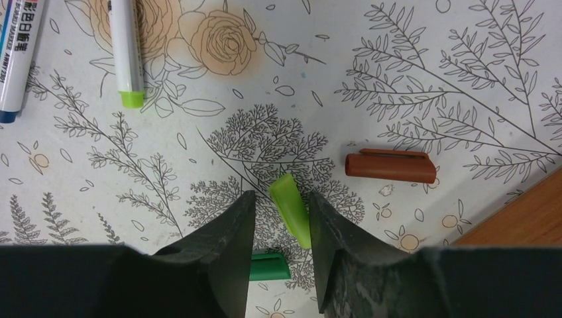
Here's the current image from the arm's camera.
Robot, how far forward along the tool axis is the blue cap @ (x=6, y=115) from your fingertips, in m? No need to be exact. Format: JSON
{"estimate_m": 0.02}

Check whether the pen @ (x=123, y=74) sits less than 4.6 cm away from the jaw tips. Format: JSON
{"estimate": false}

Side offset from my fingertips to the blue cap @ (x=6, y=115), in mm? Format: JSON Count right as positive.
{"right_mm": -128}

